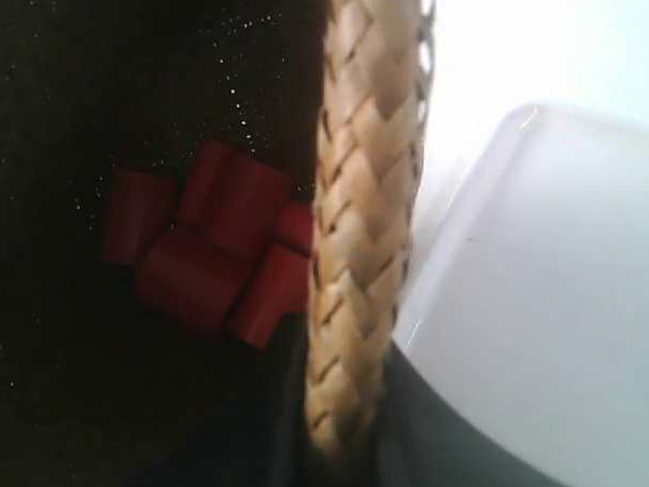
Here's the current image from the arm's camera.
the point at (606, 211) camera range ... 321 mm
measured distance the point at (427, 329) to the point at (640, 251) ... 129 mm
the point at (618, 117) distance from lens ... 347 mm
the point at (427, 329) depth from viewpoint ... 311 mm
